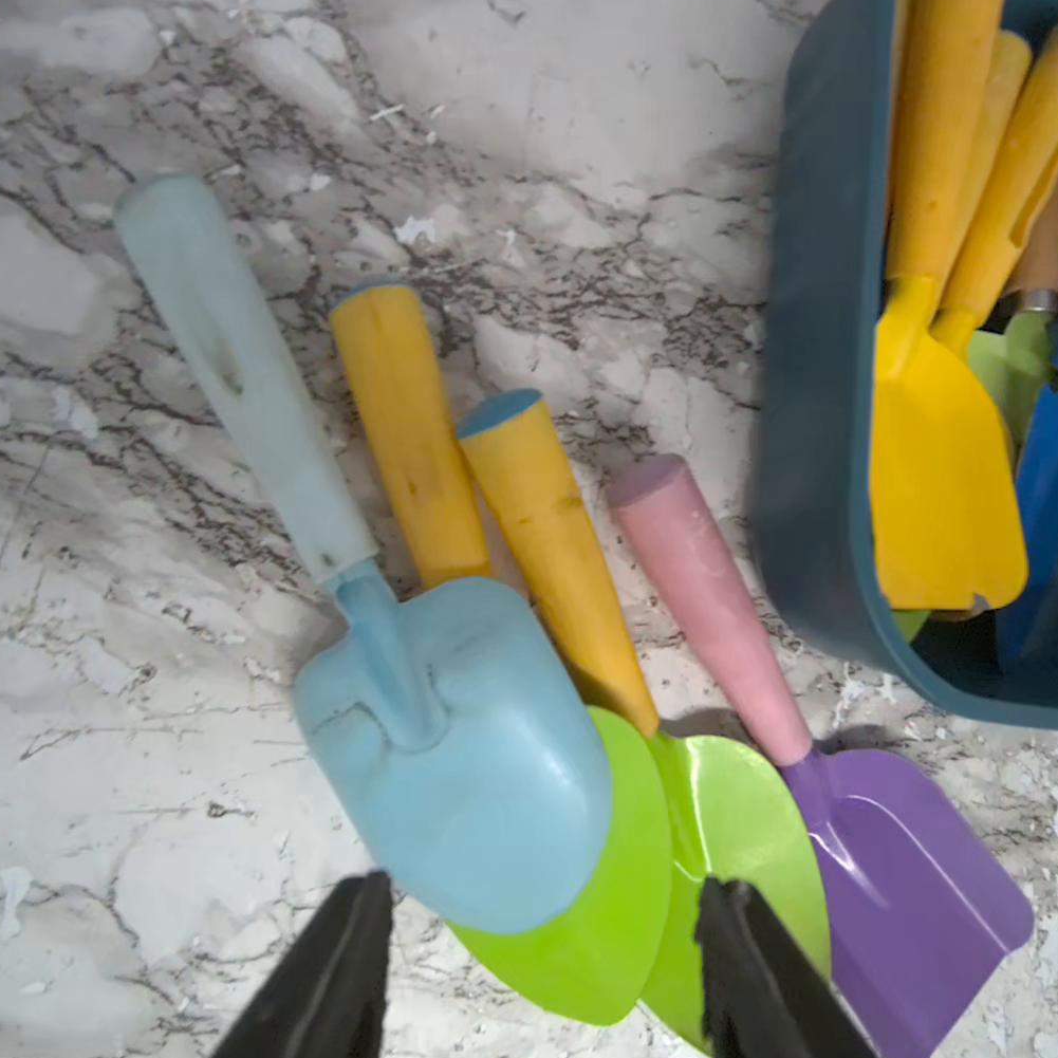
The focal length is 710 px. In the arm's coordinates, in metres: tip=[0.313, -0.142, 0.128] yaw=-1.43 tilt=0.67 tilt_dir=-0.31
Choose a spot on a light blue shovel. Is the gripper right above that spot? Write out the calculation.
Light blue shovel: pixel (461, 778)
Spot straight below the gripper: (425, 772)
Error right in the picture ~ 0.009 m
Error up in the picture ~ -0.001 m
Picture right, in the arm's axes = (cos(yaw), sin(yaw)) = (cos(-1.43), sin(-1.43)) = (0.140, -0.990)
Picture up, in the arm's axes = (-sin(yaw), cos(yaw)) = (0.990, 0.140)
Move = error right * picture right + error up * picture up = 0.009 * (0.140, -0.990) + (-0.001) * (0.990, 0.140) = (0.000, -0.009) m
New position = tip + move = (0.313, -0.142) + (0.000, -0.009) = (0.313, -0.151) m
Distance to move = sqrt(0.000**2 + (-0.009)**2) = 0.009 m
Lined up (within 0.02 m)? 0.009 < 0.02, so yes
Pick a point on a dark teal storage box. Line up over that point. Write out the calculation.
Dark teal storage box: pixel (814, 438)
Spot straight below the gripper: (425, 772)
Error right in the picture ~ 0.106 m
Error up in the picture ~ 0.083 m
Picture right, in the arm's axes = (cos(yaw), sin(yaw)) = (cos(-1.43), sin(-1.43)) = (0.140, -0.990)
Picture up, in the arm's axes = (-sin(yaw), cos(yaw)) = (0.990, 0.140)
Move = error right * picture right + error up * picture up = 0.106 * (0.140, -0.990) + 0.083 * (0.990, 0.140) = (0.097, -0.093) m
New position = tip + move = (0.313, -0.142) + (0.097, -0.093) = (0.410, -0.235) m
Distance to move = sqrt(0.097**2 + (-0.093)**2) = 0.134 m
Already lined up (within 0.02 m)? 0.134 >= 0.02, so no
